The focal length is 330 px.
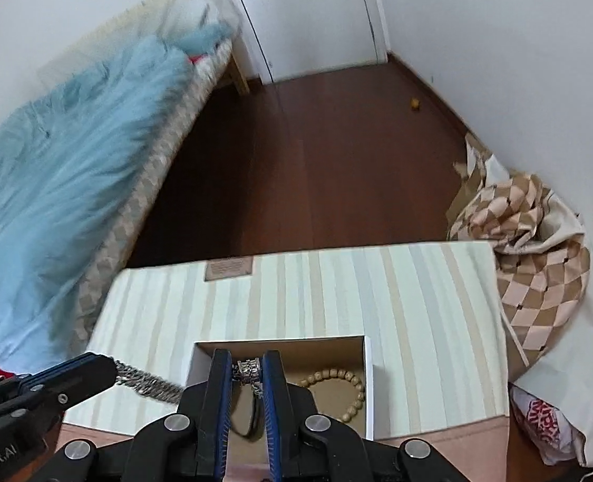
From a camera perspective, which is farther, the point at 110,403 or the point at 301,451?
the point at 110,403

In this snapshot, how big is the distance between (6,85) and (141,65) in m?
1.89

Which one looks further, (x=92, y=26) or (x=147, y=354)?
(x=92, y=26)

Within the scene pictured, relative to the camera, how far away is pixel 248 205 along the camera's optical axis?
1295mm

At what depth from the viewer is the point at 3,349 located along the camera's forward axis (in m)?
0.34

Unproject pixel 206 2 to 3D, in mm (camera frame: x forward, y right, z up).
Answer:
(1569, -473, 1503)

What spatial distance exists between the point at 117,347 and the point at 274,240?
2.502 ft

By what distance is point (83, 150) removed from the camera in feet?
2.17

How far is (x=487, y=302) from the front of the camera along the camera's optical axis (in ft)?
1.14

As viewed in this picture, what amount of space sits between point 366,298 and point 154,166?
67.8 cm

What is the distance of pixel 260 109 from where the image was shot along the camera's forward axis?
1.91m

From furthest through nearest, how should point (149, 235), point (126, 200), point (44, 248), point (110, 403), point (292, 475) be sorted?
point (149, 235) > point (126, 200) > point (44, 248) > point (110, 403) > point (292, 475)

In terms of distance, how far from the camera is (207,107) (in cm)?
215.5

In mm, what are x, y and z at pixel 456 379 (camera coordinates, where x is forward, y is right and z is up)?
(295, 177, -140)

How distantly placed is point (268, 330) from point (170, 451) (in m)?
0.33

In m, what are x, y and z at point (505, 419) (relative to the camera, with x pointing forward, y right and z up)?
(0.252, 0.231, -0.174)

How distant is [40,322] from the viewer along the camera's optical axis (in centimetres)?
38.7

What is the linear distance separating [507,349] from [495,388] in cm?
37.5

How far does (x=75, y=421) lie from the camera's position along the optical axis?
13.12 inches

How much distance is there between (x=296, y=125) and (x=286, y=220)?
2.364ft

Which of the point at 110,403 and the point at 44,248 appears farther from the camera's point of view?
the point at 44,248

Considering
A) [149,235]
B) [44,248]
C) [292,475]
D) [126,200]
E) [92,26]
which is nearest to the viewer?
[292,475]

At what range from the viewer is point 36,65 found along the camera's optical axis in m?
1.70
